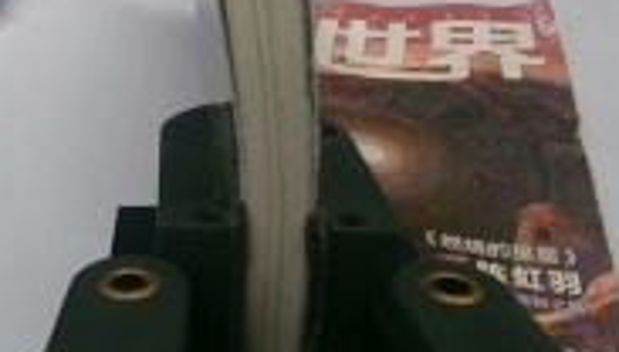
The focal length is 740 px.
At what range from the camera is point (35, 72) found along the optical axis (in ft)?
0.935

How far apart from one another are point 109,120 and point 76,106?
0.054 feet

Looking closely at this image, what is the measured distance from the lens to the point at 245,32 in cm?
7.4

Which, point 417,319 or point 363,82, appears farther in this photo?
point 363,82

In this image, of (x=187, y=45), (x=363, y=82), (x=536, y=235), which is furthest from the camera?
(x=187, y=45)

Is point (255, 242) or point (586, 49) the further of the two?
point (586, 49)

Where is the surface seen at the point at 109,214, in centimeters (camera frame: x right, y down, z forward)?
(-6.4, 1.2, 22.8)

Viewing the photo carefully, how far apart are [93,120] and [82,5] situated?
90mm

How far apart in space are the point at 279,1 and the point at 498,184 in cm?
16.7

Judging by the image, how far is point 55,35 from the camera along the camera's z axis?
306 millimetres

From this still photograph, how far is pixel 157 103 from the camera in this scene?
272 millimetres

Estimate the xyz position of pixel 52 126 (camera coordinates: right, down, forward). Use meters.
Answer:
(-0.095, -0.018, 0.260)

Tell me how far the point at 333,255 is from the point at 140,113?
20.1 cm

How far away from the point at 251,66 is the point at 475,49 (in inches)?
8.51

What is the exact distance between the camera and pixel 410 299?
0.074 meters

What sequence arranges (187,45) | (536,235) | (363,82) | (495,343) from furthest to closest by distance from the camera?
(187,45), (363,82), (536,235), (495,343)

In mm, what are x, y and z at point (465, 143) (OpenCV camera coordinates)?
(47, -10, 240)

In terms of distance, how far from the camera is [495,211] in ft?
0.728

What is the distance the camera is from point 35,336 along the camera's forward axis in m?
0.192

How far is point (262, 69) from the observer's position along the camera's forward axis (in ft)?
0.247

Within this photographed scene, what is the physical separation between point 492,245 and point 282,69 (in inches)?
5.96

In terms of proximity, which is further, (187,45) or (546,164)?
(187,45)

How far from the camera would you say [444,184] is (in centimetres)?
22.8
